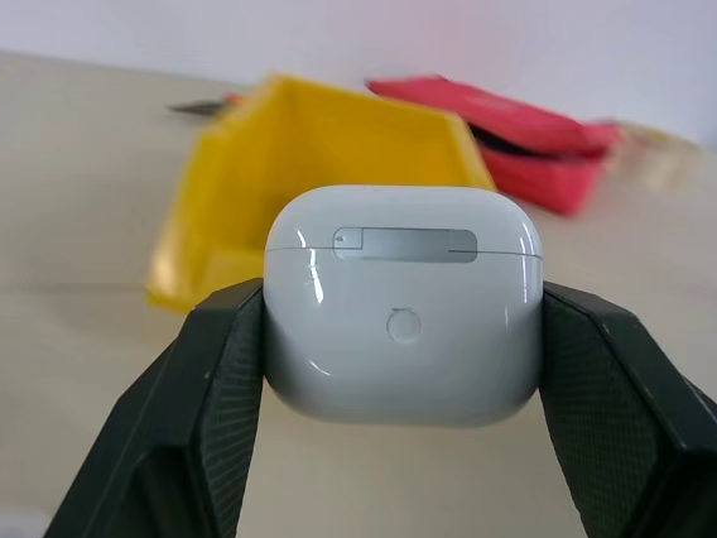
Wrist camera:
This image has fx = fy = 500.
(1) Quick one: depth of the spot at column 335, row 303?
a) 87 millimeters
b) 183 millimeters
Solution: a
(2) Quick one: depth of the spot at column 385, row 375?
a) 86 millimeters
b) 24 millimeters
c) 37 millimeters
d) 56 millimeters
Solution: a
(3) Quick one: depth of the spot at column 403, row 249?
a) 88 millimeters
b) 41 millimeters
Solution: a
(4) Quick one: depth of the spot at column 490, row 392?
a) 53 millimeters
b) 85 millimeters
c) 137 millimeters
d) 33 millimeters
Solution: b
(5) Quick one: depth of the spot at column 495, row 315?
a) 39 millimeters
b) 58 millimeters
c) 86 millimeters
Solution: c
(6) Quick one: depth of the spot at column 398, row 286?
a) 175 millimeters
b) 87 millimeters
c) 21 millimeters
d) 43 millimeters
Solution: b
